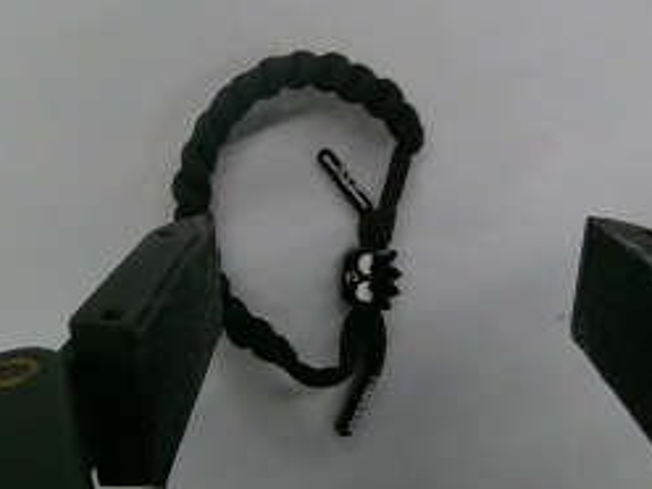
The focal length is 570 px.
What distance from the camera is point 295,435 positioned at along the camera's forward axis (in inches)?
5.63

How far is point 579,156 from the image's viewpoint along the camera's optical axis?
140 mm

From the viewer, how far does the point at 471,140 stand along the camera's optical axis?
0.141m

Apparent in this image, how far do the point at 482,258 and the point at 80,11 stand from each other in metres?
0.119

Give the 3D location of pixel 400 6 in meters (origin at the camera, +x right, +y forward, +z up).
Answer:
(0.019, 0.142, 0.059)

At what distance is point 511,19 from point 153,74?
9.1cm

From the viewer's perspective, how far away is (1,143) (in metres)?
0.147

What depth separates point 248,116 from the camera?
0.144 metres

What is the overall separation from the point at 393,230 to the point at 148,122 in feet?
0.220

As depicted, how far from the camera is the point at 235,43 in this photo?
0.471 feet

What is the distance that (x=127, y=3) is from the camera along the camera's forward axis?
14.5 centimetres

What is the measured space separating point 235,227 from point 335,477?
6.7 cm

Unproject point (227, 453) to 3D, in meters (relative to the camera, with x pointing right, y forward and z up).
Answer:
(-0.025, 0.144, -0.053)

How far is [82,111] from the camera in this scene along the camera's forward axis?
0.480ft

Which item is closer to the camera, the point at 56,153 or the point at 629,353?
the point at 629,353

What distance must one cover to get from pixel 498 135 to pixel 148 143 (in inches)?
3.45

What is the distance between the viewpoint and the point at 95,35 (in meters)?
0.146

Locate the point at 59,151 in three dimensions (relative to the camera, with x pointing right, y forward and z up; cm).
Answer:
(-6.8, 14.7, 2.4)

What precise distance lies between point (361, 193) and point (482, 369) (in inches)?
2.09
